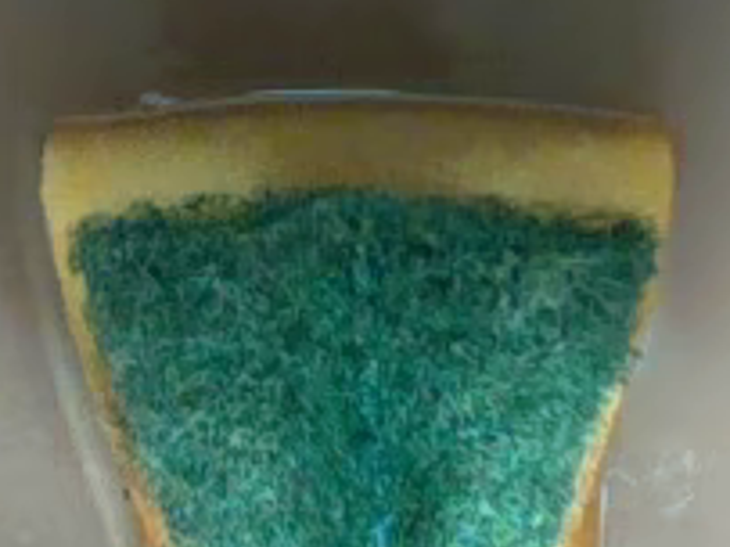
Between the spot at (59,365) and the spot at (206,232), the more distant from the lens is the spot at (59,365).
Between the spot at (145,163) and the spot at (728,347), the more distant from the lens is the spot at (728,347).
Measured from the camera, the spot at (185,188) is 8.8 cm away.
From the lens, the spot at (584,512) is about 9.5 cm away.
